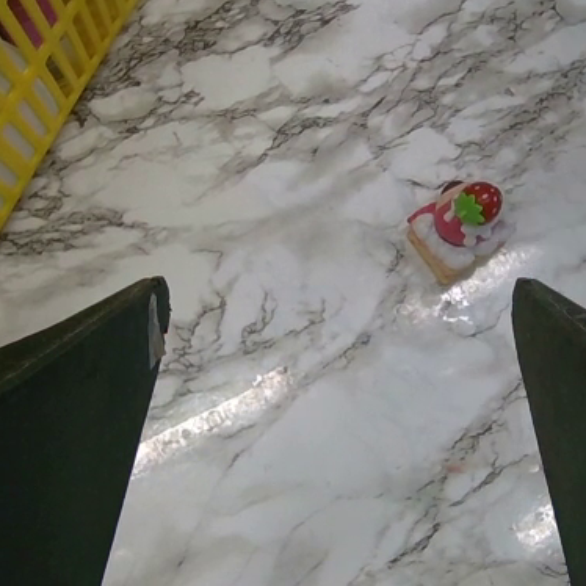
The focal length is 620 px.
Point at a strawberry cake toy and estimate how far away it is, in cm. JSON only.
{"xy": [459, 229], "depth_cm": 31.0}
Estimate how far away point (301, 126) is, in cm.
38.3
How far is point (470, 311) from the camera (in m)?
0.346
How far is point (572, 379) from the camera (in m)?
0.108
